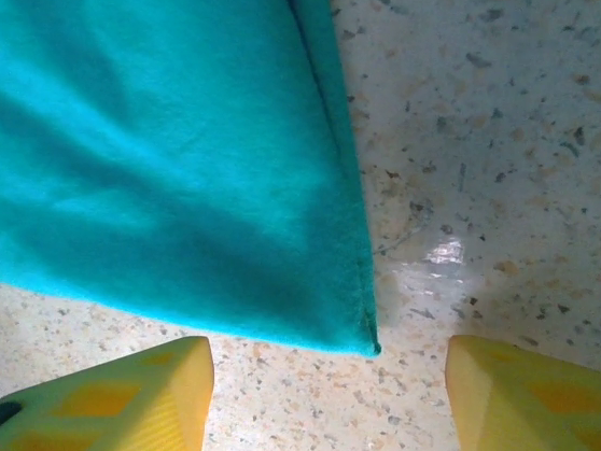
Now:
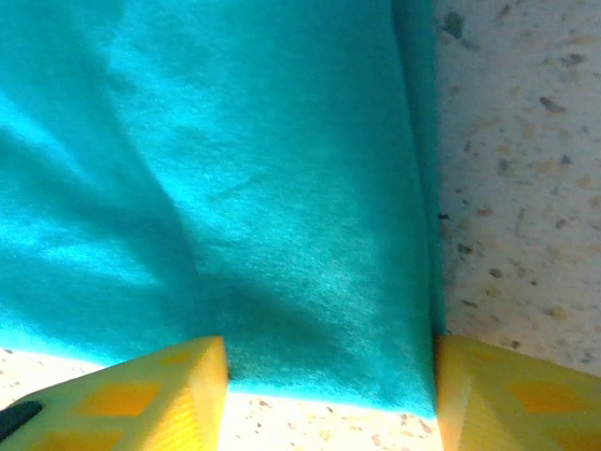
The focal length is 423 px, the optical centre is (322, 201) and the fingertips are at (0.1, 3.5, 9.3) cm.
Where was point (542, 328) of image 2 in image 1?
[495, 284]
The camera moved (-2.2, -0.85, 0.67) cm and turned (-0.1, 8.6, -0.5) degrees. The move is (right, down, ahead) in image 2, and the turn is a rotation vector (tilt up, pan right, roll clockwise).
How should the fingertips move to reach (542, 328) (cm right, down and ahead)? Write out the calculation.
In image 1: (495, 284)
Lens distortion: small
With the camera's turn undone = (495, 284) rotated by (0.1, -8.6, 0.5) degrees = (424, 280)
Shift in x = 424 - 542 = -118 px
Pixels from centre = 424 - 322 = 102 px
Depth = (focal length * move right - pixels from centre * move ahead) / shift = (423 * (-2.2) - 102 * 0.67) / (-118) = (-930.6 - 68.34) / (-118) = -998.94 / (-118) = 8.5 cm
Right of the camera = (x - centre x) * depth / focal length = (542 - 322) * 8.5 / 423 = 4.4 cm
Down from the camera = (y - centre y) * depth / focal length = (328 - 201) * 8.5 / 423 = 2.6 cm
Offset = (right, down, depth) - fingertips = (4.4, 2.6, 8.5) - (0.1, 3.5, 9.3) = (4.3, -0.9, -0.8) cm
Between the fingers? maybe
